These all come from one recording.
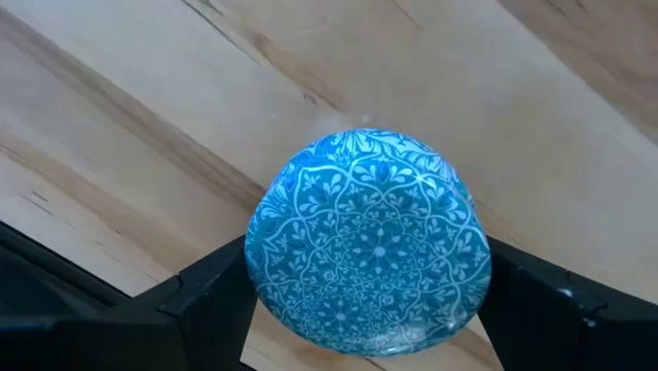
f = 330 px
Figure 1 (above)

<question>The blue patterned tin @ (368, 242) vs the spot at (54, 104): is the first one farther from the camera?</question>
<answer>nope</answer>
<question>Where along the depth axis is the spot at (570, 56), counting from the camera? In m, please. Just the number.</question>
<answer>0.082</answer>
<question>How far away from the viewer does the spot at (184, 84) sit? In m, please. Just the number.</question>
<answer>0.095</answer>
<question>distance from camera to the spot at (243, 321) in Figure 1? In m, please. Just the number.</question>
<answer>0.086</answer>
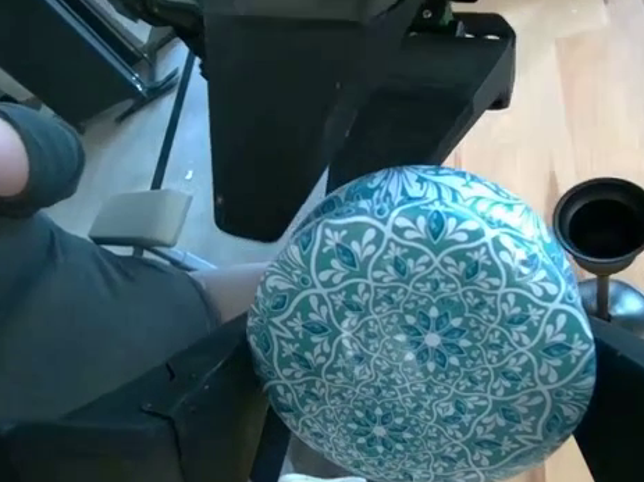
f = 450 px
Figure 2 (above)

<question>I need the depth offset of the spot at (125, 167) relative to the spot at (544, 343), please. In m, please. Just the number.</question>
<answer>2.282</answer>
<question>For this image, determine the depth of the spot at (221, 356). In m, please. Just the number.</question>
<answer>0.078</answer>
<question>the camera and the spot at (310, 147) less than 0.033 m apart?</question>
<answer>nope</answer>
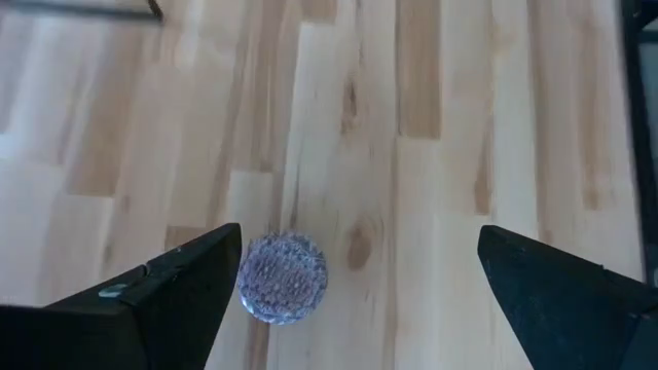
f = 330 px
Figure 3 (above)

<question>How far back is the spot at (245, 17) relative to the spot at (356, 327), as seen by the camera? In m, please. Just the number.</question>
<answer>0.053</answer>
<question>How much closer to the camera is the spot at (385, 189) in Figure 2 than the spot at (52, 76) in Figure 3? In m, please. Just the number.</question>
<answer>0.206</answer>
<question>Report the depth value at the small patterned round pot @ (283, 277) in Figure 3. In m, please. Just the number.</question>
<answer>0.223</answer>
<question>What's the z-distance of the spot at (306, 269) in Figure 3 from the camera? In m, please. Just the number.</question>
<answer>0.225</answer>
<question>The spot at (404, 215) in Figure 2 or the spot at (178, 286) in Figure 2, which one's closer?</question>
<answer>spot at (404, 215) in Figure 2</answer>
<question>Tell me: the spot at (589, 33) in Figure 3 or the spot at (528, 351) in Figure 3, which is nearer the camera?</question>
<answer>spot at (528, 351) in Figure 3</answer>
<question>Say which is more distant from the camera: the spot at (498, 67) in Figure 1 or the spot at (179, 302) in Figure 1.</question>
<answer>spot at (498, 67) in Figure 1</answer>
